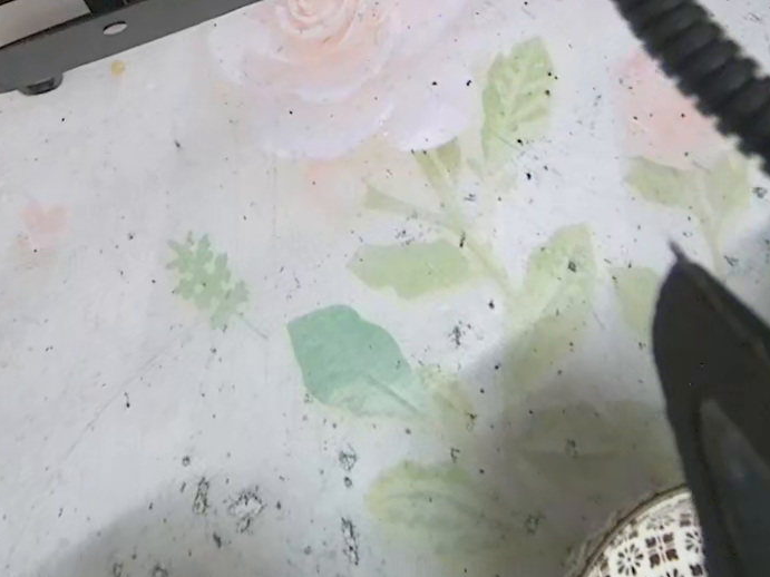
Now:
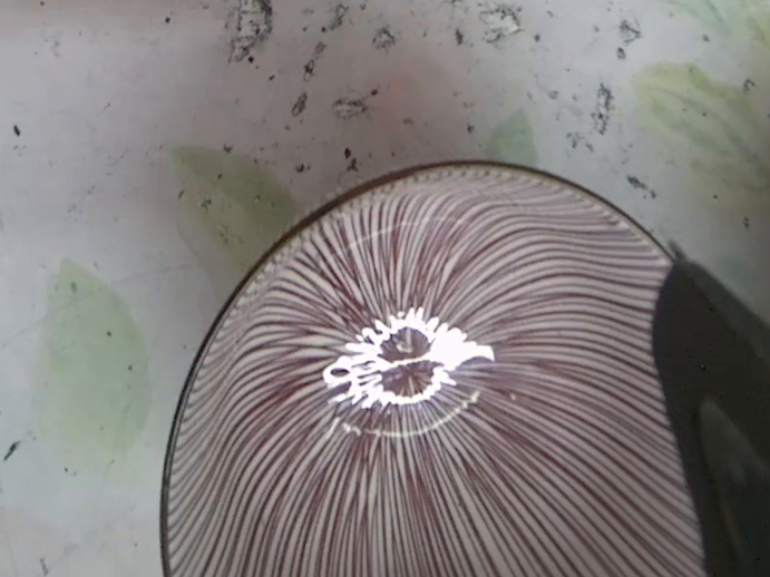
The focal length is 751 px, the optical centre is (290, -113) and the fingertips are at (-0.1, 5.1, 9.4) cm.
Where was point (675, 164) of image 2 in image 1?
[423, 558]
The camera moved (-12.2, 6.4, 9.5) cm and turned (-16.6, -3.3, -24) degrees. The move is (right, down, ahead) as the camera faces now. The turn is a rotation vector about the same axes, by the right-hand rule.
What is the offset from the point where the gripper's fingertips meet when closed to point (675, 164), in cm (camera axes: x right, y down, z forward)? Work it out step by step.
Match in image 1: (423, 558)
Lens distortion: small
Corrected for the turn = (423, 558) rotated by (16.6, 3.3, 24) degrees = (244, 250)
Disparity in x = 244 - 675 = -431 px
Pixels from centre = 244 - 290 = -46 px
Depth = (focal length * move right - pixels from centre * move ahead) / disparity = (751 * (-12.2) - (-46) * 9.5) / (-431) = (-9162.2 - (-437)) / (-431) = -8725.2 / (-431) = 20.2 cm
Right of the camera ≈ 10.4 cm
Down from the camera ≈ 7.0 cm
Offset = (right, down, depth) - fingertips = (10.4, 7.0, 20.2) - (-0.1, 5.1, 9.4) = (10.5, 1.9, 10.8) cm
Would closing now pinch that exact spot? no
